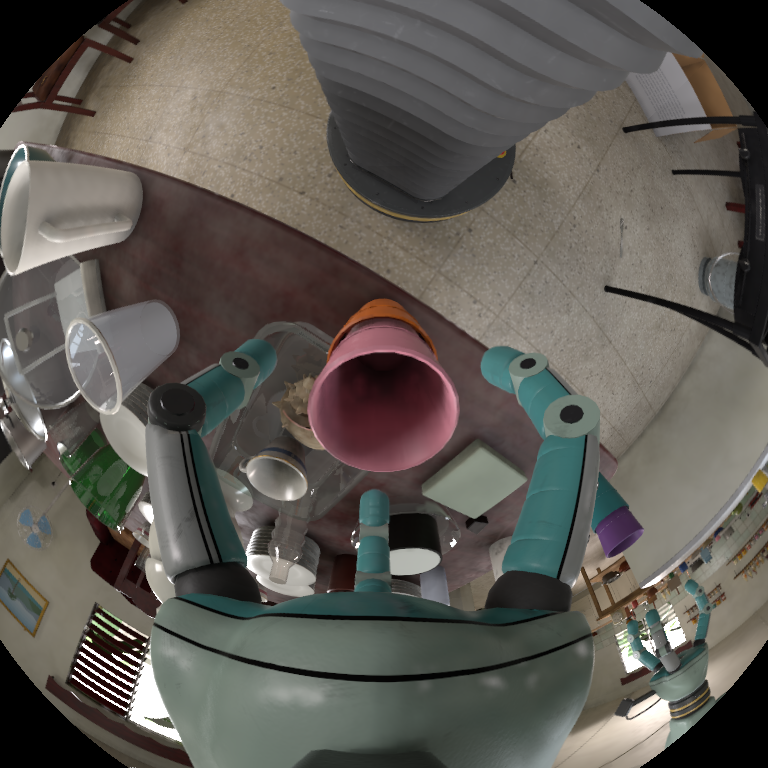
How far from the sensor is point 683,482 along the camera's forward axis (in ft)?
2.963

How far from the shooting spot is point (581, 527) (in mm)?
42

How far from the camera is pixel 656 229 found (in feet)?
2.504

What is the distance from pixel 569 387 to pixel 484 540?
0.544 m

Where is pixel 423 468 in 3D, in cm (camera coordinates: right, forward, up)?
(5.6, 38.0, -12.0)

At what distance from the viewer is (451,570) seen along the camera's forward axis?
554 mm

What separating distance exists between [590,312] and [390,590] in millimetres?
1374

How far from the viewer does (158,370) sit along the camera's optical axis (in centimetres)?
30.6

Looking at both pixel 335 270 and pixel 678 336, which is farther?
pixel 678 336

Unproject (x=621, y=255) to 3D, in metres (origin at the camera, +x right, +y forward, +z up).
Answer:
(1.107, 0.860, 0.599)

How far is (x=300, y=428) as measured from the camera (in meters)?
0.252

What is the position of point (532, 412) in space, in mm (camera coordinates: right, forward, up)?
(49, 82, -9)

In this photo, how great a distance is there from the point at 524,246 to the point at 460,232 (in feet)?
0.881

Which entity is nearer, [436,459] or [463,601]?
[436,459]

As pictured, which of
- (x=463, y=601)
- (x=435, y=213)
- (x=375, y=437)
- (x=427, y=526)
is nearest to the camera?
(x=375, y=437)

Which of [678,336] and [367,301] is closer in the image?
[367,301]

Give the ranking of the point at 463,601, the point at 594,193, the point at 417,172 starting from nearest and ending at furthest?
the point at 417,172 < the point at 594,193 < the point at 463,601

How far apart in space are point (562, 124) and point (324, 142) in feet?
3.225

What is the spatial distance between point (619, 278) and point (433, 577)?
142.9 centimetres

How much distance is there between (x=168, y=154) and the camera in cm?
64.6

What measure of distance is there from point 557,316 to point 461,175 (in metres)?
0.898

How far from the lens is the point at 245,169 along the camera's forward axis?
0.745 meters

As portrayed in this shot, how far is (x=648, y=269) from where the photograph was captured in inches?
34.29
